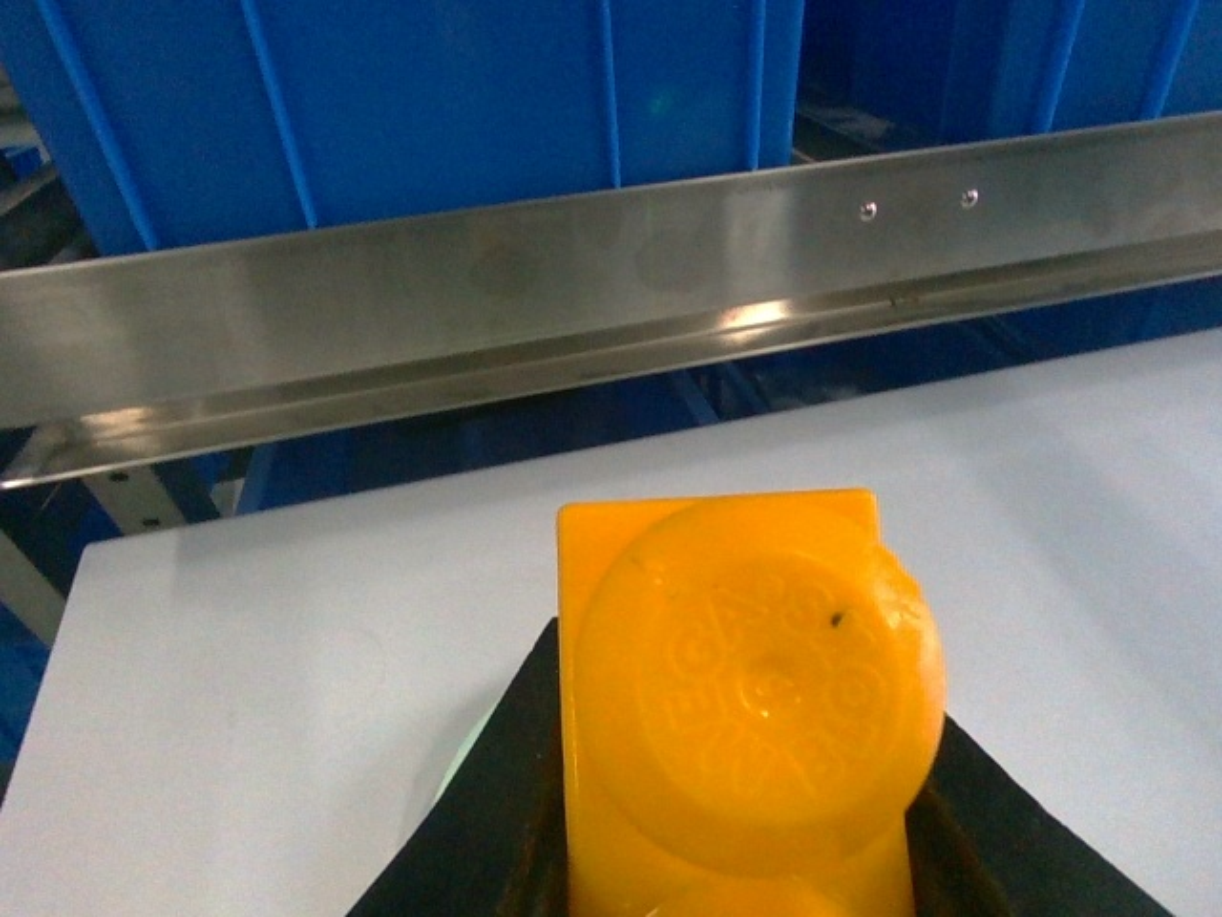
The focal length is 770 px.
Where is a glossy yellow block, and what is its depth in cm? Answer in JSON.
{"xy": [747, 698], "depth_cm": 6.2}
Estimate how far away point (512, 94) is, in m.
0.315
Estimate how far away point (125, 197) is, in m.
0.302
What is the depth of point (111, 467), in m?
0.379
